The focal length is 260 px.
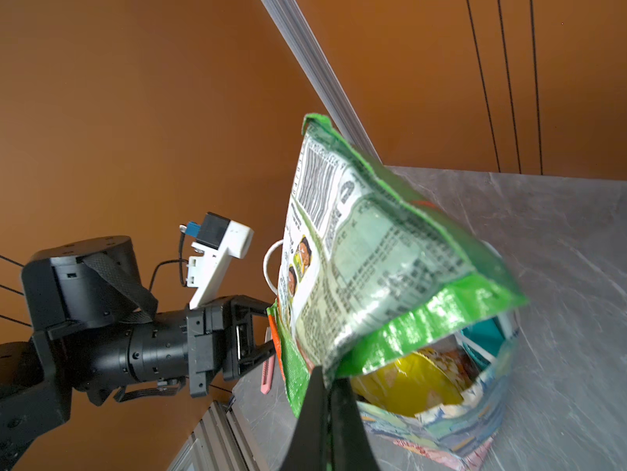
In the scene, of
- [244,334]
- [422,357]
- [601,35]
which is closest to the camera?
[422,357]

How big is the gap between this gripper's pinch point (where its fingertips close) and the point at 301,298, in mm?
32

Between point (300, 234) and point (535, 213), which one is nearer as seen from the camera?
point (300, 234)

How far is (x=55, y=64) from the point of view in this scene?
408mm

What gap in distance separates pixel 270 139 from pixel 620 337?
66.1 centimetres

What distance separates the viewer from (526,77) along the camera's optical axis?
0.38m

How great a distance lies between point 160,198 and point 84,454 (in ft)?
1.60

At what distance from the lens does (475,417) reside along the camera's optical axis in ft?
0.67

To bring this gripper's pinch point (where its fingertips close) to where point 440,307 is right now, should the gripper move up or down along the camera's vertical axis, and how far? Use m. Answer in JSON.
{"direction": "up", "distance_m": 0.030}

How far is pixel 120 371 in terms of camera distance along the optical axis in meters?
0.25

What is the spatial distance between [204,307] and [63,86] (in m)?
0.43

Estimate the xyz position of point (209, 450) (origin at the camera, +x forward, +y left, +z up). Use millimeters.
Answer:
(610, 226, -443)

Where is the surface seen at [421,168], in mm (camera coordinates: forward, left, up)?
(693, -294, 171)

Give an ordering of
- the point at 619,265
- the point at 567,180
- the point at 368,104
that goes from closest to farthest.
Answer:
the point at 619,265 < the point at 567,180 < the point at 368,104

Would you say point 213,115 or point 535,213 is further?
point 213,115

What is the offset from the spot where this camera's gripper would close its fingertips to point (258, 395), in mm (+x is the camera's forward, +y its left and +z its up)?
(518, 126, -288)

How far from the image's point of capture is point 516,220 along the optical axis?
1.536 feet

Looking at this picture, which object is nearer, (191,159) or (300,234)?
(300,234)

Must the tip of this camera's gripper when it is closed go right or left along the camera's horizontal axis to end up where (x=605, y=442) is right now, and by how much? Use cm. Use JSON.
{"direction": "right", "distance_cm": 32.1}

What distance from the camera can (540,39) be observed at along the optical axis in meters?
0.33

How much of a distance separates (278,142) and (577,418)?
2.167 feet

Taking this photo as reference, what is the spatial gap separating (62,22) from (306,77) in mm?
424

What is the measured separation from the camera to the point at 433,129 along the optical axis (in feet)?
1.86

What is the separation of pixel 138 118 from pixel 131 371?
0.41 meters

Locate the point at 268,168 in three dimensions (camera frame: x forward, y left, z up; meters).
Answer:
(0.633, 0.105, 0.149)

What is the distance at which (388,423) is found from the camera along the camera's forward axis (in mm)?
225

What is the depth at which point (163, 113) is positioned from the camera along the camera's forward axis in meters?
0.49
